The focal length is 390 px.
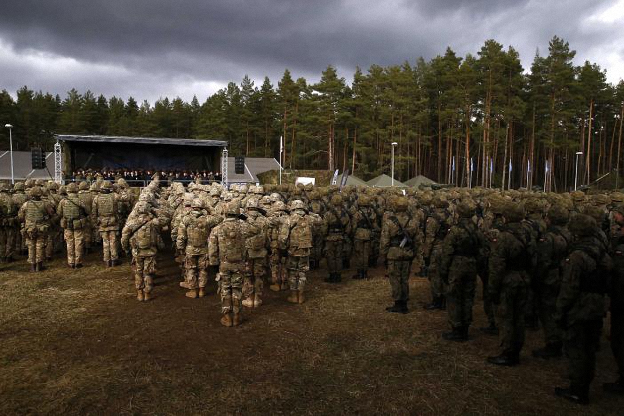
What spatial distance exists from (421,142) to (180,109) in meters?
39.7

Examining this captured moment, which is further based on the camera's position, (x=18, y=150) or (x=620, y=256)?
(x=18, y=150)

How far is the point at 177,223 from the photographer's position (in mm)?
11172

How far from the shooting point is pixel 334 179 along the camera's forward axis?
31.1 m

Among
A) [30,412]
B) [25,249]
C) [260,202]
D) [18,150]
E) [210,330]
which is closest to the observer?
[30,412]

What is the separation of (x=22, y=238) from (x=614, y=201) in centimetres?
1970

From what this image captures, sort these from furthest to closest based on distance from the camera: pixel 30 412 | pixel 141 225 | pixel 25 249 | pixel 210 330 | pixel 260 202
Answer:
pixel 25 249, pixel 260 202, pixel 141 225, pixel 210 330, pixel 30 412

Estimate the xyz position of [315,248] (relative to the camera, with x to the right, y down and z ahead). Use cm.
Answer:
(11, 129, 1265)

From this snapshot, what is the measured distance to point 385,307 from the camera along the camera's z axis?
9.09 meters

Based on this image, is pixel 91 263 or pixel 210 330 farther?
pixel 91 263

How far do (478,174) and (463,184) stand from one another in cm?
547

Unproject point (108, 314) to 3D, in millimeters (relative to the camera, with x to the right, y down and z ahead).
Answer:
(-4261, 2242, 8266)

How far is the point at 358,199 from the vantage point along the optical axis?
12.8m

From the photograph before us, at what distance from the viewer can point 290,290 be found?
9.84 meters

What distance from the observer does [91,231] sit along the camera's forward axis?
14805 mm

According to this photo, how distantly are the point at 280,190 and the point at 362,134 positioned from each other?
3096cm

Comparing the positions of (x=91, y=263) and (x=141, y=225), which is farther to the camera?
(x=91, y=263)

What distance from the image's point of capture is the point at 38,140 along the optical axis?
60.1 metres

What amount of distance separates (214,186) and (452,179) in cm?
3428

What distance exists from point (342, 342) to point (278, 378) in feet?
5.53

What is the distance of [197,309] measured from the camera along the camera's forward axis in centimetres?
873

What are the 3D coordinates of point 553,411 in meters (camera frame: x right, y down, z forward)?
(3.09, 2.61, 5.05)

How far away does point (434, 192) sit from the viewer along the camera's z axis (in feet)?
52.2
